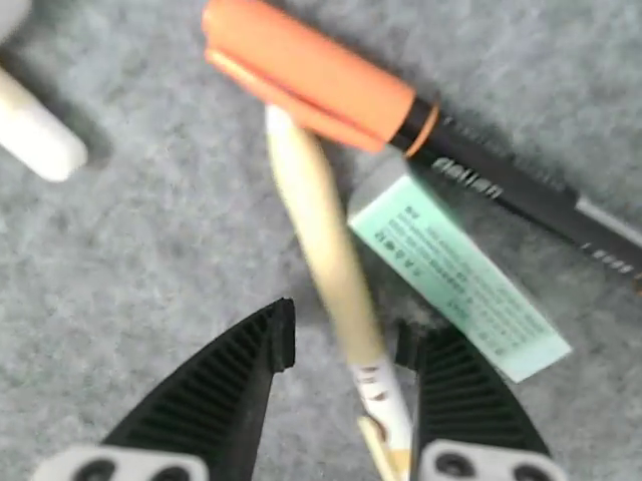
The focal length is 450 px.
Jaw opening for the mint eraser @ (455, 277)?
0.017 m

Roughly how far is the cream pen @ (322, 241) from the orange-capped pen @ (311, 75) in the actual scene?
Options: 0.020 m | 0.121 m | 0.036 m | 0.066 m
0.036 m

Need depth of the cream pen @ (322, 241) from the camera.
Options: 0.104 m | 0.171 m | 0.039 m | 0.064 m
0.104 m

